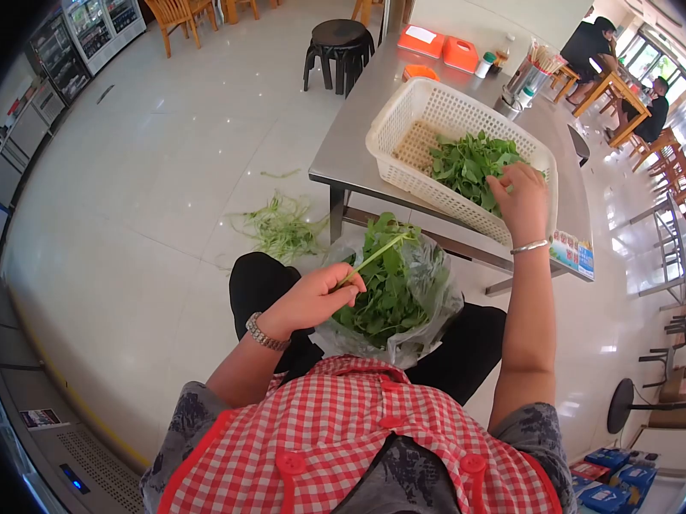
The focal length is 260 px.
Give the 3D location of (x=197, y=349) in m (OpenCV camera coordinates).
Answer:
(-0.577, 0.353, 0.876)

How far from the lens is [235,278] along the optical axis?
1.691 ft

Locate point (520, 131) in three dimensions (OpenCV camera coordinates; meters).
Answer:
(0.399, -0.296, 0.455)

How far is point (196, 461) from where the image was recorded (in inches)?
5.38

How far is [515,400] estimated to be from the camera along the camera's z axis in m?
0.242

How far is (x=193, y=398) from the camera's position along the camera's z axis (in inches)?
9.12

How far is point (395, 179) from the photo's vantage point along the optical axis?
1.559 feet

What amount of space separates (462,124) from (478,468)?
64.5 centimetres

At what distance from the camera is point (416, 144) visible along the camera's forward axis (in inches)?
21.35

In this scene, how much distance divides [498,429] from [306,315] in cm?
28.1

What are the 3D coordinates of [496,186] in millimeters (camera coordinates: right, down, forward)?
(233, -111, 346)

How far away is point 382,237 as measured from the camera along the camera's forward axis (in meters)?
0.405

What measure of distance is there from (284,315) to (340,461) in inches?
7.62

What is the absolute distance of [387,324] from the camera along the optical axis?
60.8cm

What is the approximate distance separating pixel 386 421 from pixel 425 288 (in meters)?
0.427

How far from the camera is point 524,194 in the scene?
0.976 ft

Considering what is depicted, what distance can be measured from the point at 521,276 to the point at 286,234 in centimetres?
88.0

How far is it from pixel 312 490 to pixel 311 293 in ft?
0.764
